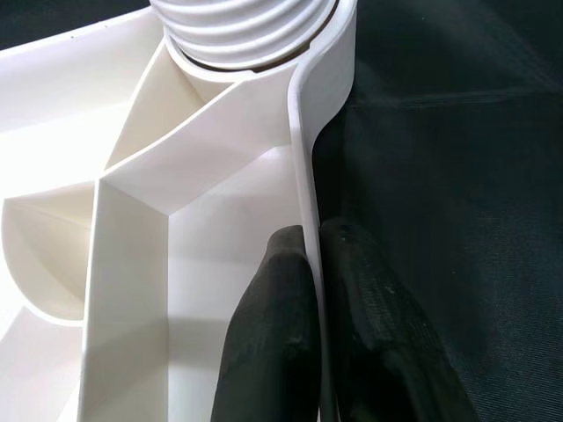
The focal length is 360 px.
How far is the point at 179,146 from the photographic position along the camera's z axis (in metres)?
0.12

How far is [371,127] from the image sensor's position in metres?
0.14

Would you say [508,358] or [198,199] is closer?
[508,358]

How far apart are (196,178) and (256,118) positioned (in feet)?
0.12

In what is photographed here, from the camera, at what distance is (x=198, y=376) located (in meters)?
0.12

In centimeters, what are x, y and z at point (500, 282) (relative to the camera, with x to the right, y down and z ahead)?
(6.4, 2.2, 10.7)

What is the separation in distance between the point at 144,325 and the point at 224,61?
90 mm

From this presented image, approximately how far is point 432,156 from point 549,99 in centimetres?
4.4

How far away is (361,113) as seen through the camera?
14.0 centimetres

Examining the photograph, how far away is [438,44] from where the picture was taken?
0.14 m

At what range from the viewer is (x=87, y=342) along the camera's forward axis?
10.0 cm

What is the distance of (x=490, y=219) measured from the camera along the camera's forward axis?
0.11 m

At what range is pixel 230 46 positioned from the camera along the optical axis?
0.325 feet

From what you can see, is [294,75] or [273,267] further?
[294,75]

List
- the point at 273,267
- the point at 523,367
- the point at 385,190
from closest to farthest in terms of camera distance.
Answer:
the point at 273,267 < the point at 523,367 < the point at 385,190

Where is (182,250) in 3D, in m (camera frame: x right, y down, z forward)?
(-0.041, 0.016, 0.143)

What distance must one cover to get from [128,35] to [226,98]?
0.227 feet

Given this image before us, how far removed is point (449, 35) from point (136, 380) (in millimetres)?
169

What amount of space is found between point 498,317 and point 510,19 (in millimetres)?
112

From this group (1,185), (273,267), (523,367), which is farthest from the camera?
(1,185)

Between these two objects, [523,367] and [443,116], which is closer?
[523,367]

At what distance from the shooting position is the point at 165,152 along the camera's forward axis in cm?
12.1

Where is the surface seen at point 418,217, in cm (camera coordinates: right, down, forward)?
(4.5, 0.2, 12.0)
